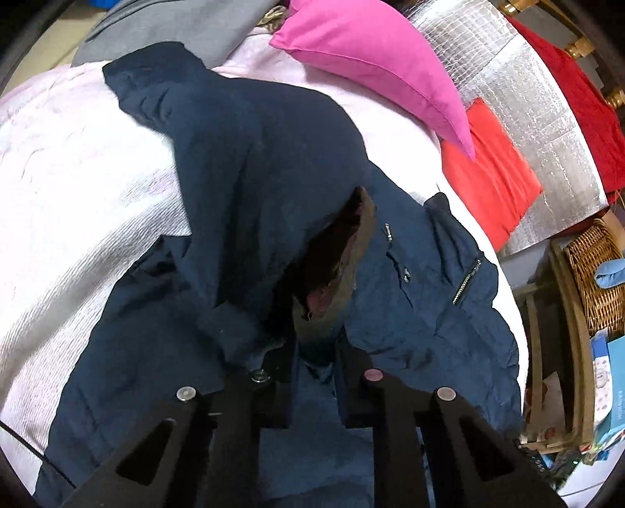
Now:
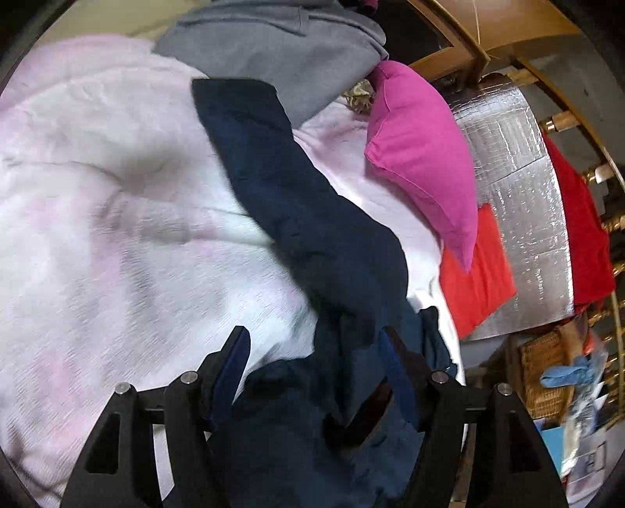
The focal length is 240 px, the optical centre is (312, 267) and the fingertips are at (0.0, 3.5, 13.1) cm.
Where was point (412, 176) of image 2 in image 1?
[339, 48]
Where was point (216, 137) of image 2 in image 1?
[119, 92]
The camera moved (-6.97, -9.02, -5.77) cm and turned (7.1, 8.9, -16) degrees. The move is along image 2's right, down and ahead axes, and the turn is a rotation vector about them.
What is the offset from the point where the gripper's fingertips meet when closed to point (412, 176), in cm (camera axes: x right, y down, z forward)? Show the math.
Match in image 1: (339, 48)
Lens distortion: too large to triangulate
Estimated depth ≈ 27.8 cm
Right of the camera ≈ 13.2 cm
Down from the camera ≈ -12.0 cm
Offset = (right, down, depth) - fingertips = (13.2, -12.0, 27.8) - (0.0, 3.5, 13.1) = (13.2, -15.5, 14.7) cm
Would the fingertips close on that exact spot? no
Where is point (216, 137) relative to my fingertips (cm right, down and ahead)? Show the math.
Match in image 1: (119, 92)
Lens distortion: too large to triangulate
Estimated depth ≈ 17.4 cm
Right of the camera ≈ -8.3 cm
Down from the camera ≈ -11.3 cm
Offset = (right, down, depth) - fingertips = (-8.3, -11.3, 17.4) - (0.0, 3.5, 13.1) = (-8.3, -14.8, 4.3) cm
Would the fingertips close on that exact spot? no
